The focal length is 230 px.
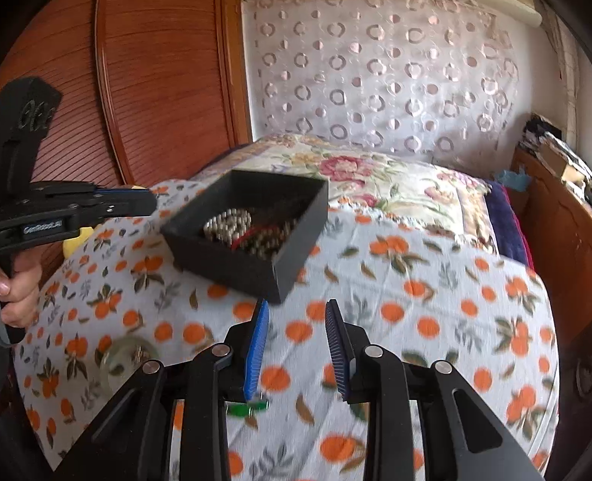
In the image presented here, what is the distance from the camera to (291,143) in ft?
4.20

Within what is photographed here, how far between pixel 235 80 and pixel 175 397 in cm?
234.9

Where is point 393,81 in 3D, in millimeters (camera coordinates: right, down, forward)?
(770, -1268, 1420)

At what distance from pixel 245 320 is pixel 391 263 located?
0.15 m

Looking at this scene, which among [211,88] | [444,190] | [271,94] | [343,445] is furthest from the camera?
[271,94]

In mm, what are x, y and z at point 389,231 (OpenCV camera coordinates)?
(108, -11, 256)

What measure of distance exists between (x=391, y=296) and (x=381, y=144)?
1.96 metres

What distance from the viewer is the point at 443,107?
4.434 ft

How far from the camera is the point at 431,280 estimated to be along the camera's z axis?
19.8 centimetres

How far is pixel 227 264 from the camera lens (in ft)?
0.58

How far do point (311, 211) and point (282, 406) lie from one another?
0.16 m

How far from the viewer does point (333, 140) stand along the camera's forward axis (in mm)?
1977

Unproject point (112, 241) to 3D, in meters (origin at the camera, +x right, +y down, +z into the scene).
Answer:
(-0.289, -0.002, 0.284)

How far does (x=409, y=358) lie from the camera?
0.477ft

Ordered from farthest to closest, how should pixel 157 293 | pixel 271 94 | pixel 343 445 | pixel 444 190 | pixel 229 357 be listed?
pixel 271 94, pixel 444 190, pixel 157 293, pixel 343 445, pixel 229 357

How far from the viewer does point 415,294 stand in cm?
18.9

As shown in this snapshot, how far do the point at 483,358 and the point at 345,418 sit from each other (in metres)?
0.13

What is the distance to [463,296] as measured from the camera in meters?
0.18

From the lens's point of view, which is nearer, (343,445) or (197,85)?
(343,445)

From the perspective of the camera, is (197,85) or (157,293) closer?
(157,293)

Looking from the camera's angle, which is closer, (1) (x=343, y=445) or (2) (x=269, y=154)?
(1) (x=343, y=445)

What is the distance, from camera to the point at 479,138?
1.32 m

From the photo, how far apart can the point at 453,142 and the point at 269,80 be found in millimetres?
1720
